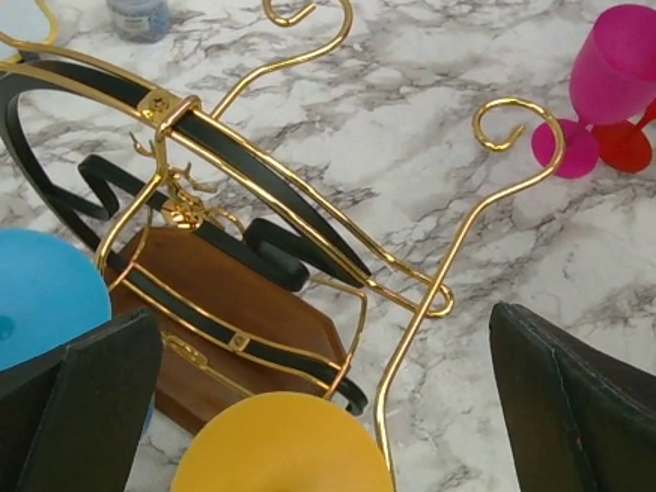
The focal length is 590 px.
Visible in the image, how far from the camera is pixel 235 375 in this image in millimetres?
465

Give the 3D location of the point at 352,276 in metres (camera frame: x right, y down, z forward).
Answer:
(0.011, 0.013, 0.251)

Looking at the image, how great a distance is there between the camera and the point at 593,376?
9.3cm

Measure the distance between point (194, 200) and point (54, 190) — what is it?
0.525 ft

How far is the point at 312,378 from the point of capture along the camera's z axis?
40.5 cm

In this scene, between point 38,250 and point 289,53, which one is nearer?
point 38,250

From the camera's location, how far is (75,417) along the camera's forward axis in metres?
0.104

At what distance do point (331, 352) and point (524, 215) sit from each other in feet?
0.825

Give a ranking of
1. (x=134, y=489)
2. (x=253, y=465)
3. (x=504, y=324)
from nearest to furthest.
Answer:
1. (x=504, y=324)
2. (x=253, y=465)
3. (x=134, y=489)

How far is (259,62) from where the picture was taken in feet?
2.036

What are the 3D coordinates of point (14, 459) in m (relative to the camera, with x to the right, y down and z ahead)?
(-0.045, 0.031, 0.086)

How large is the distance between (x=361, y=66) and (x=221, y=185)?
0.211 m

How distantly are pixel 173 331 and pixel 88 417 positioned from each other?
37.2cm

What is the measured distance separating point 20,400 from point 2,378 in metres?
0.012

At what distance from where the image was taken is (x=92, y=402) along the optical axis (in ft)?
0.362

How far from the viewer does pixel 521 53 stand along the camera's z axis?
68.4 centimetres

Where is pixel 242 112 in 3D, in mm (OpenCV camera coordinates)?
(-84, -133, 592)

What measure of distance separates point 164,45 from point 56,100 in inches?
4.77

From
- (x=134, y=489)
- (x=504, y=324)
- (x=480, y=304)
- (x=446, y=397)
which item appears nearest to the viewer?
(x=504, y=324)

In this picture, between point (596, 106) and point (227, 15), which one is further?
point (227, 15)

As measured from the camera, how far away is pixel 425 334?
1.710 feet

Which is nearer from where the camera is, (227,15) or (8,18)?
(8,18)

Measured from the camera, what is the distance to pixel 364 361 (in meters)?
0.504
